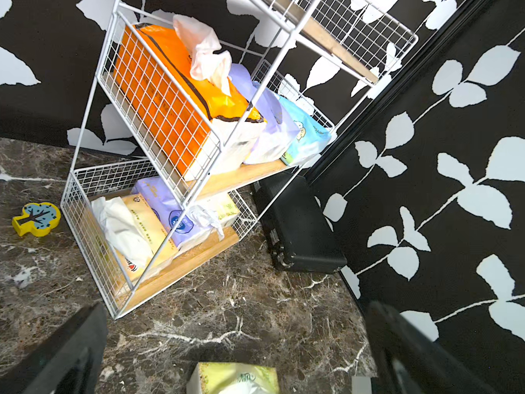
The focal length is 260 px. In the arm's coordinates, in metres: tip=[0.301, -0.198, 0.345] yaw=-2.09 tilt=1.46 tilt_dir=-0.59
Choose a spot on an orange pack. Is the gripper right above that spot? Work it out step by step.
Orange pack: pixel (169, 117)
Where the gripper would land: below the picture
Gap right in the picture ≈ -0.054 m
Gap up in the picture ≈ 0.183 m
Picture right, in the arm's axes = (cos(yaw), sin(yaw)) = (cos(-2.09), sin(-2.09)) = (-0.496, -0.868)
Picture up, in the arm's axes = (-sin(yaw), cos(yaw)) = (0.868, -0.496)
Move = gap right × picture right + gap up × picture up = -0.054 × (-0.496, -0.868) + 0.183 × (0.868, -0.496) = (0.186, -0.044) m
New position = tip + move = (0.301, -0.198) + (0.186, -0.044) = (0.487, -0.242) m
Length of the move = √(0.186² + (-0.044)²) = 0.191 m
Lined up (within 0.02 m)? 0.191 ≥ 0.02, so no
